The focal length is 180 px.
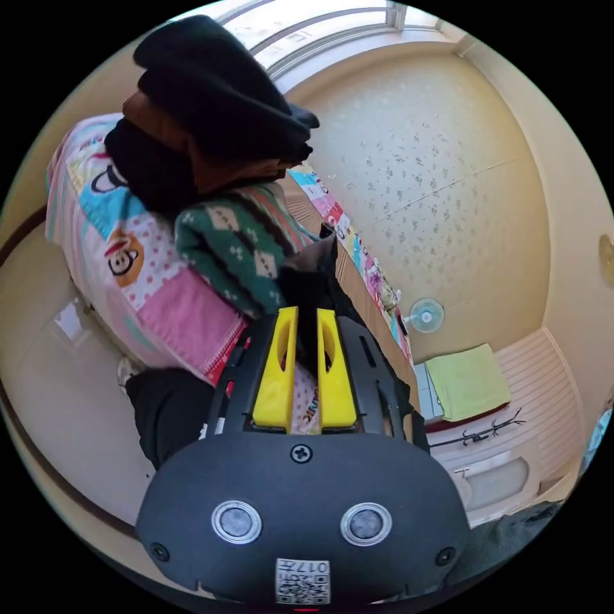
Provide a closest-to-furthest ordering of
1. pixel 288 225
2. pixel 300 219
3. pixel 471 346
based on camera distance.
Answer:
pixel 288 225, pixel 300 219, pixel 471 346

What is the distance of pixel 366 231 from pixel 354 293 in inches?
37.64

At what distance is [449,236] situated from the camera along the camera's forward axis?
1.224 meters

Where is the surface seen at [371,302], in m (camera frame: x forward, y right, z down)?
(0.979, 0.348, -0.062)

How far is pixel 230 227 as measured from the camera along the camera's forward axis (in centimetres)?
17.1

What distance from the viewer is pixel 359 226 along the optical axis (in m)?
1.409

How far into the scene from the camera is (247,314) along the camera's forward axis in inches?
9.80

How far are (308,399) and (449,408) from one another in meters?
2.172

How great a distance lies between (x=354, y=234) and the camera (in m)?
1.360

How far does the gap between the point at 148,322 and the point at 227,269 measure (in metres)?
0.114

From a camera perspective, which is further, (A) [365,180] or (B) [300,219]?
(A) [365,180]

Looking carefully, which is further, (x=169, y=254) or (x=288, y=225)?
(x=288, y=225)

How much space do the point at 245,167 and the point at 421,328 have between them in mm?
1785

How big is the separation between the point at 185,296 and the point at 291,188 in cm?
70.9

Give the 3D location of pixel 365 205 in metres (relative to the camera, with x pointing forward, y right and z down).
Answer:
(1.293, 0.458, -0.893)

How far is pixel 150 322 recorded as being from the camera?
157mm

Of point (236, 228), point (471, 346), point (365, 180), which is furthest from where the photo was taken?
point (471, 346)

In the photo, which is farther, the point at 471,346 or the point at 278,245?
the point at 471,346

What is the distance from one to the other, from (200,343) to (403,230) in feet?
5.425

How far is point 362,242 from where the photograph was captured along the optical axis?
1488mm

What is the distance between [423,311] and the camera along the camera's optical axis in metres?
1.479

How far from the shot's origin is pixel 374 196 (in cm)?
122.9

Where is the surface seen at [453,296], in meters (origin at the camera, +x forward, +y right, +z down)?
(1.532, 1.507, -0.183)
